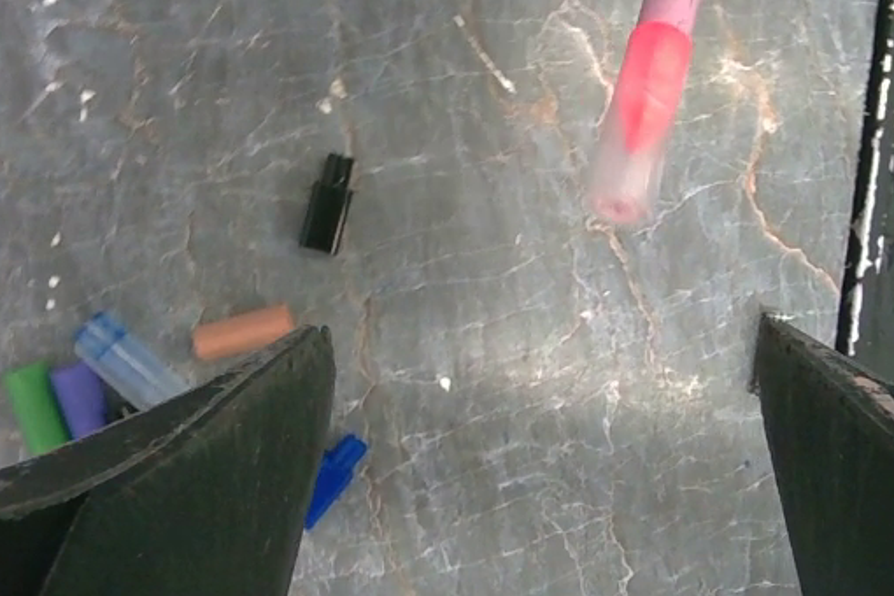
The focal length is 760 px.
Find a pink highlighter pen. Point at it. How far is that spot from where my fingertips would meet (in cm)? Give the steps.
Where the fingertips would meet: pixel (543, 342), depth: about 14.9 cm
Pink highlighter pen: pixel (658, 51), depth: about 14.2 cm
Forward = object depth - fingertip depth = 14.2 - 14.9 = -0.7 cm
Right of the fingertips: about 2.2 cm
Down from the fingertips: about -5.5 cm
Straight-line distance = sqrt(forward^2 + right^2 + down^2) = sqrt((-0.7)^2 + 2.2^2 + (-5.5)^2) = 6.0 cm
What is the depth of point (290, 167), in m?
0.259
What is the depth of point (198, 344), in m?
0.245
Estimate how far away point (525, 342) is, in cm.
28.3
